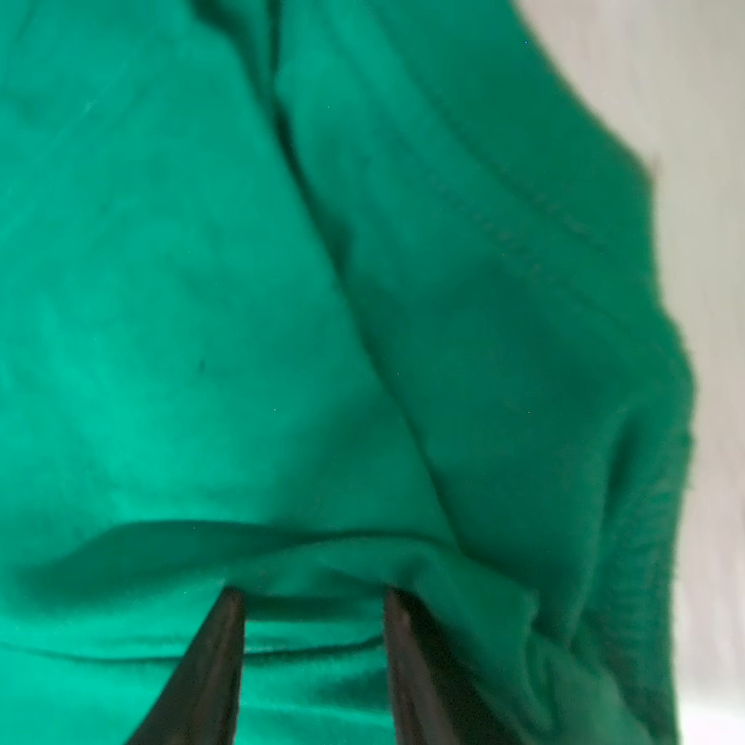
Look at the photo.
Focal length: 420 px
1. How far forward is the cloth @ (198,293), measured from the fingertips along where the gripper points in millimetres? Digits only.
34
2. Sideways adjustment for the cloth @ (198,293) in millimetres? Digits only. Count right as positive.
-26
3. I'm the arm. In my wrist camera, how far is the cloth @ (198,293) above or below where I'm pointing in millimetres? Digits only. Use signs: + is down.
-58
